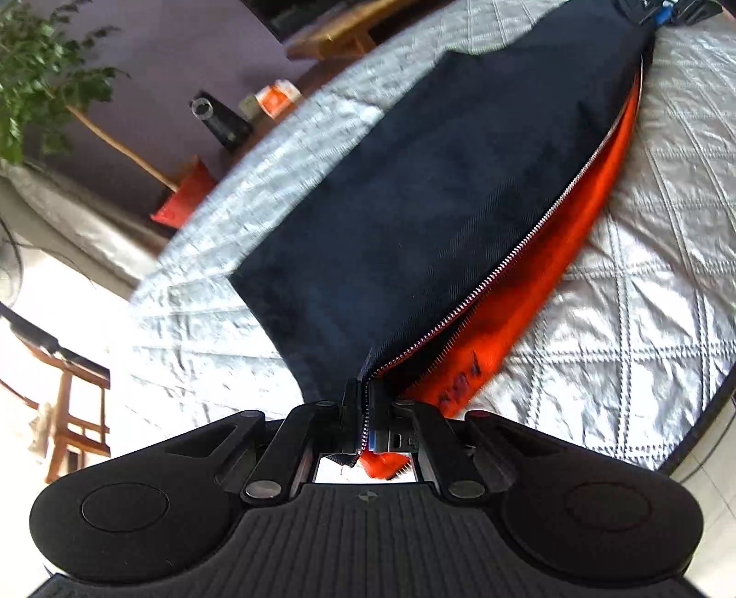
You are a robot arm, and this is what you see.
Prompt: The red plant pot seen at (183, 197) — depth?
A) 0.887m
B) 0.552m
C) 0.343m
D) 0.213m
Response: A

Prompt: Compute the norm of the vector from the silver quilted bed seen at (652, 257) to the black speaker seen at (221, 120).
A) 0.566m
B) 1.204m
C) 0.825m
D) 1.757m
Response: B

Prompt: Say whether the dark navy zip jacket seen at (437, 193) is located less than 0.11m from the camera that shot this.
A) No
B) Yes
Response: A

Prompt: From this vantage point, how far off is the black speaker seen at (221, 120)?
A) 7.512m
B) 0.955m
C) 3.777m
D) 1.899m
Response: B

Prompt: Is the spot at pixel (631, 395) nearer the camera than the spot at pixel (630, 121) is?
A) Yes
B) No
Response: A

Prompt: In this picture, how far from the camera is the spot at pixel (379, 190)?
A) 0.158m
B) 0.281m
Response: B

Prompt: For the spot at pixel (512, 284) and the spot at pixel (547, 515), which is farther from the camera?
A) the spot at pixel (547, 515)
B) the spot at pixel (512, 284)
Response: B

Prompt: Give me the depth of the silver quilted bed seen at (652, 257).
A) 0.485m
B) 0.262m
C) 0.142m
D) 0.898m
Response: C

